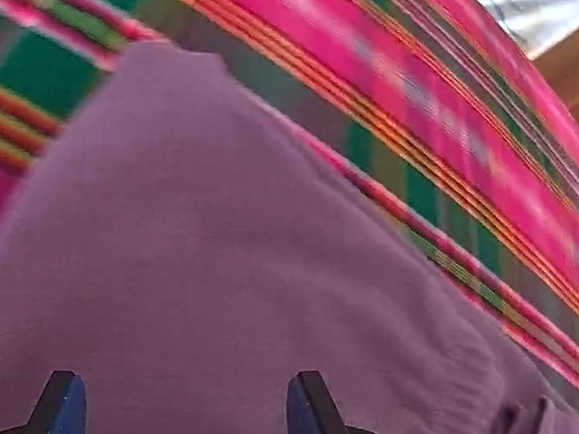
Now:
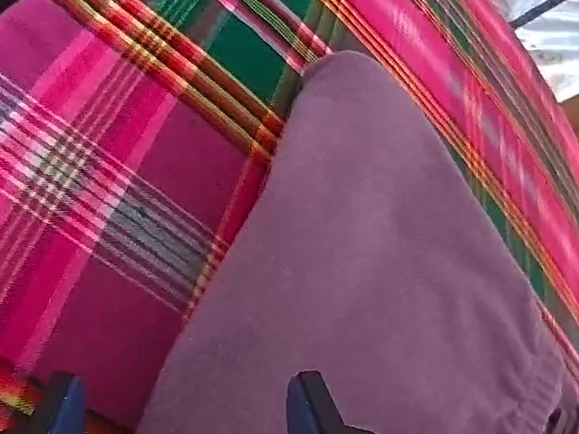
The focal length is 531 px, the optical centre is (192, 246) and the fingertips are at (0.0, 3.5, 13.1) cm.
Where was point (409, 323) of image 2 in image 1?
[233, 339]
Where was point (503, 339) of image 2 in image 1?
[385, 342]
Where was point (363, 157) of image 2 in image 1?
[149, 161]
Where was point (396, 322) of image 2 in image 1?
[213, 339]
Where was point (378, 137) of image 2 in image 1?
[173, 135]
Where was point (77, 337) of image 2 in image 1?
out of view
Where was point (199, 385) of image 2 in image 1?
out of view
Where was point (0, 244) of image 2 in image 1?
out of view
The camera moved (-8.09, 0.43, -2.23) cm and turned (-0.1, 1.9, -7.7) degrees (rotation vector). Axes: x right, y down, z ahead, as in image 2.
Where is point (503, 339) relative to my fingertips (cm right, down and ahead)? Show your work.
Match in image 1: (385, 342)
Lens distortion: too large to triangulate
Depth ≈ 21.1 cm
Right of the camera ≈ 14.3 cm
Down from the camera ≈ 4.3 cm
From the fingertips = (right, down, depth) - fingertips = (14.3, 4.3, 21.1) - (0.0, 3.5, 13.1) = (14.3, 0.8, 8.0) cm
Between the fingers? no
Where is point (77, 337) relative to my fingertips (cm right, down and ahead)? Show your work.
Match in image 1: out of view, so can't triangulate
Depth ≈ 14.1 cm
Right of the camera = (x - centre x) · depth / focal length = (77 - 192) · 14.1 / 531 = -3.1 cm
Down from the camera = (y - centre y) · depth / focal length = (337 - 246) · 14.1 / 531 = 2.4 cm
From the fingertips = (right, down, depth) - fingertips = (-3.1, 2.4, 14.1) - (0.0, 3.5, 13.1) = (-3.1, -1.1, 1.0) cm
Between the fingers? maybe
